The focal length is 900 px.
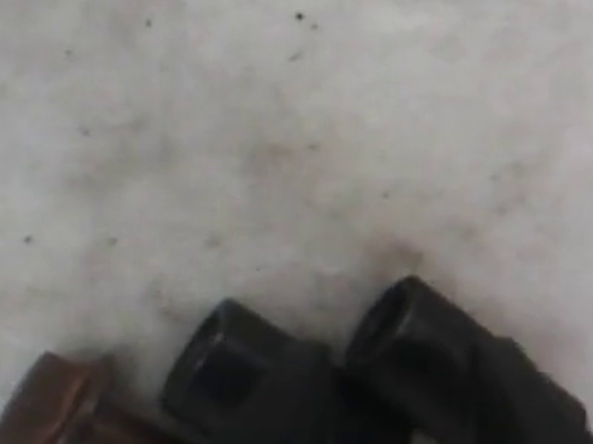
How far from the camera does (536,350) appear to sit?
0.465 feet

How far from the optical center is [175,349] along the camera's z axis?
14.1 cm

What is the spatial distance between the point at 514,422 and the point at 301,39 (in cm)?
6.4

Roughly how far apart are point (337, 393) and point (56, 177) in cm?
5.1

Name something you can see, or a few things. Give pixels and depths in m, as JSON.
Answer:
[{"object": "black sleeve", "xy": [406, 330], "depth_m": 0.125}, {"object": "loose bolt", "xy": [61, 422], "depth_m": 0.128}]

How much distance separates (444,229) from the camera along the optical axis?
137 millimetres

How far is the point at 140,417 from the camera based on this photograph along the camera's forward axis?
135mm

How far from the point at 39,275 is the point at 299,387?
2.07 inches

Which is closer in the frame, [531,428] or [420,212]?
[531,428]

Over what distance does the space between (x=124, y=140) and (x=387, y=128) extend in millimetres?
38

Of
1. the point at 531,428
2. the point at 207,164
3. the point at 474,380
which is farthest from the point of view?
the point at 207,164

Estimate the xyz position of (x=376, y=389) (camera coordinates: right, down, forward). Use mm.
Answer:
(11, 24, 130)

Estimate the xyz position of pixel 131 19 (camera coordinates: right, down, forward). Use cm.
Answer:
(-2.3, -2.9, 13.0)

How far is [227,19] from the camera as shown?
0.130 m

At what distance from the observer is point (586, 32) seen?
0.428ft

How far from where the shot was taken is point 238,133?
13.3 cm

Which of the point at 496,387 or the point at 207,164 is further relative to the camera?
the point at 207,164

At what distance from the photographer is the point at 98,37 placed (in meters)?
0.130
